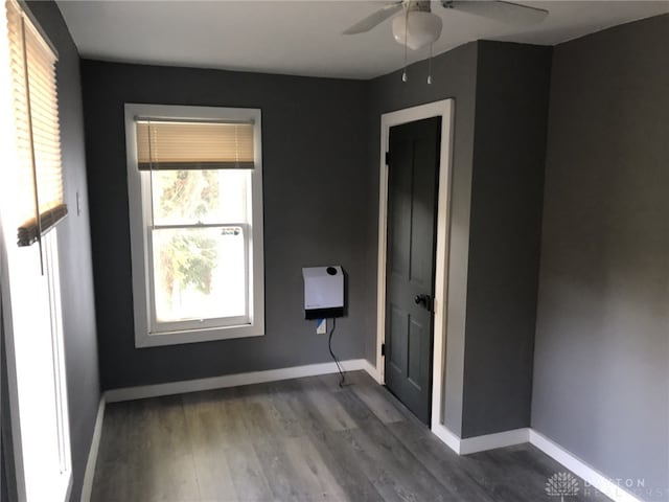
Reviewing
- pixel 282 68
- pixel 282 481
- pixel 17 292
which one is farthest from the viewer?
pixel 282 68

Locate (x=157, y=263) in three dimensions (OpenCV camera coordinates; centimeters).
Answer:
(-127, 9, 375)

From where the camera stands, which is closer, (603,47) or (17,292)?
(17,292)

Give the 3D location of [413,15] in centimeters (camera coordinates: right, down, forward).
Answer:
(25, -74, 164)

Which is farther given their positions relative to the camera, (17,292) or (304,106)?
(304,106)

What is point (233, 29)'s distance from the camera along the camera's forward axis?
2.66 metres

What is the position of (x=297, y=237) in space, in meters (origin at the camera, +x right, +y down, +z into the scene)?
(-0.29, -0.10, 4.04)

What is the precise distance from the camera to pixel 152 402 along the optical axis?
3.74 metres

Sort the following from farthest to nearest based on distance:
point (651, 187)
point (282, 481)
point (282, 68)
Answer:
1. point (282, 68)
2. point (282, 481)
3. point (651, 187)

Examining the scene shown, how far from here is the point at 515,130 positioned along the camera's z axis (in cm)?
291

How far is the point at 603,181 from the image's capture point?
2.64 m

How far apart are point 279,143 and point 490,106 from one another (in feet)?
5.37

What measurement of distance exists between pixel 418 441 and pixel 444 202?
58.3 inches

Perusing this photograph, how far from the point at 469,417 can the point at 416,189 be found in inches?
56.7

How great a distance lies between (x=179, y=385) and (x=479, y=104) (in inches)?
112

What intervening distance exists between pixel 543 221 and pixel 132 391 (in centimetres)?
300

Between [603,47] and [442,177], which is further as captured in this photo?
[442,177]

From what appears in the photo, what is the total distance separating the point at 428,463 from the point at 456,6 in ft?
7.85

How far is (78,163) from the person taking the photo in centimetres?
299

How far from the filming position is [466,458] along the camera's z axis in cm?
305

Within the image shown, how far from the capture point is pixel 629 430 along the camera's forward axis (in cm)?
257

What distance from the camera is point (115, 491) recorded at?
273cm

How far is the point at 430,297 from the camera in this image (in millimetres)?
3281
